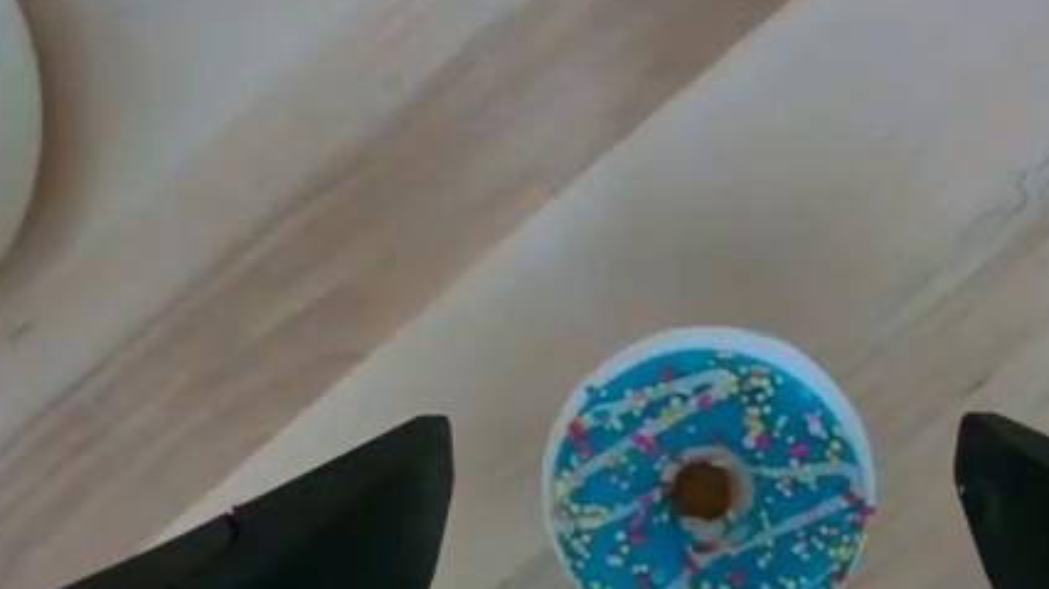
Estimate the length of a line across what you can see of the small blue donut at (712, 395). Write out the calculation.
True span ≈ 4.8 cm
Edges: (545, 490), (872, 490)
Apparent span = 872 - 545 = 327 px
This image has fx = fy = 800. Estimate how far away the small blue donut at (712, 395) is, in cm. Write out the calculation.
Distance = focal length · true span / apparent span = 800 · 4.8 / 327 = 11.7 cm
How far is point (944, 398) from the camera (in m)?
0.134
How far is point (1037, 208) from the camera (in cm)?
12.9
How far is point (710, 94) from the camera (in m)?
0.129
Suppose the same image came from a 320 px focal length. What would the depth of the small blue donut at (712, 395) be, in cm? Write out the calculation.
Distance = focal length · true span / apparent span = 320 · 4.8 / 327 = 4.7 cm
